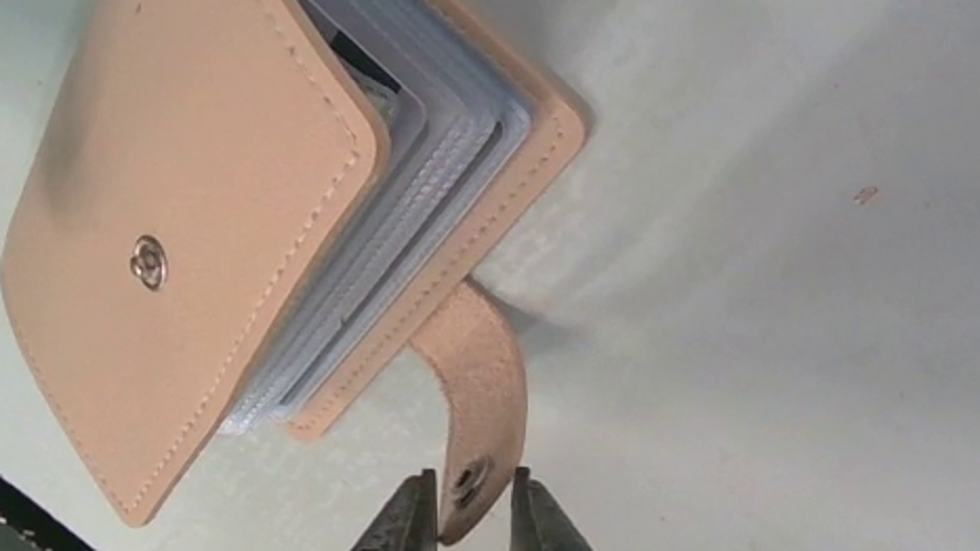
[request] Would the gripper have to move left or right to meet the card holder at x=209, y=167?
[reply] left
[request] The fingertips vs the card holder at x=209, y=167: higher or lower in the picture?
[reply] lower
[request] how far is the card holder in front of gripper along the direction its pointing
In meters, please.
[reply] about 0.026 m
